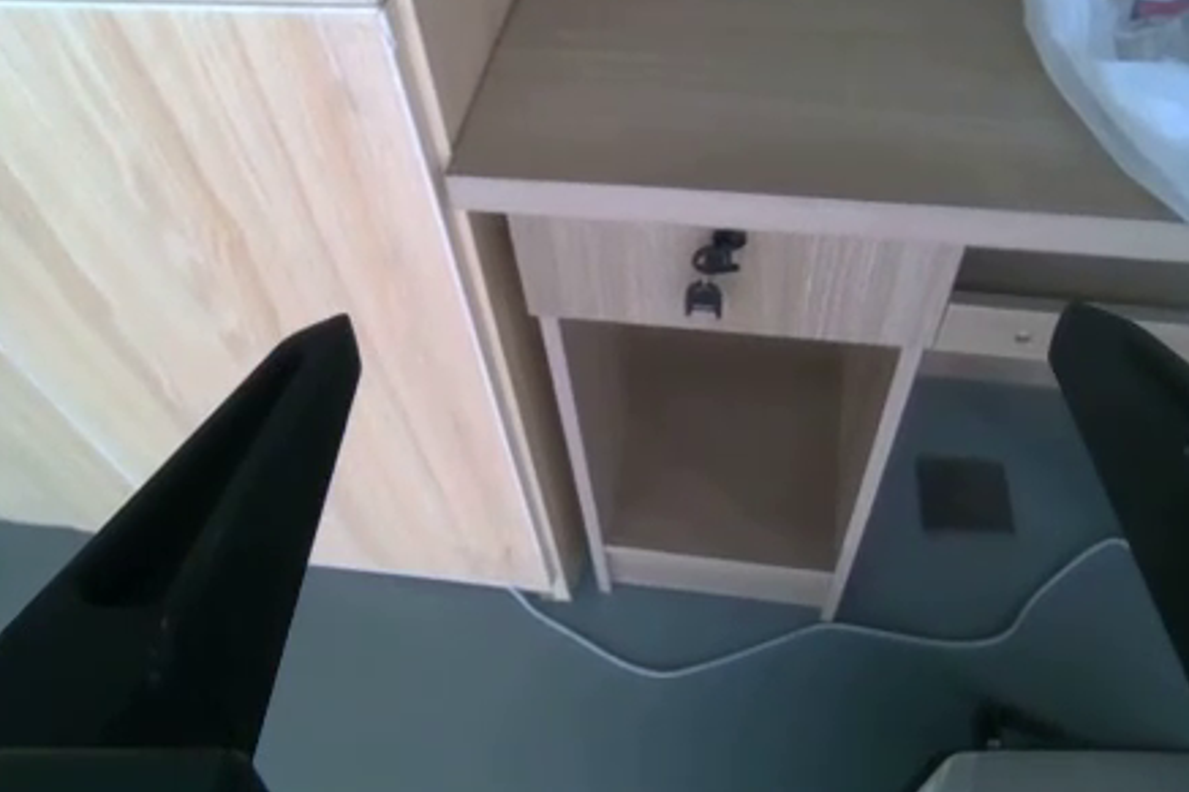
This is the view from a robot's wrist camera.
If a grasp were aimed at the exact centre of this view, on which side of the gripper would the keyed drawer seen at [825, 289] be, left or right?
right

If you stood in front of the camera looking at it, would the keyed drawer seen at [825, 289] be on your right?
no

